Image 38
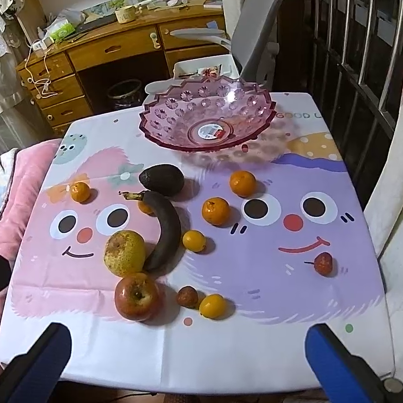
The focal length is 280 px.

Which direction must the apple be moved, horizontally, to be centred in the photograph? right
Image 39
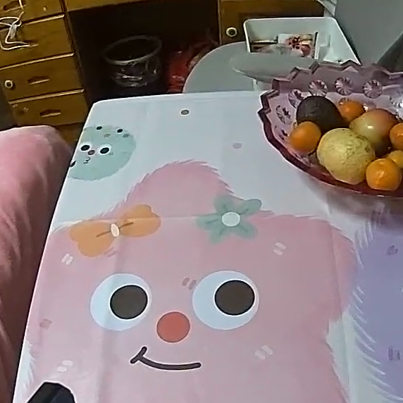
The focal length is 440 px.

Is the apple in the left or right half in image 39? right
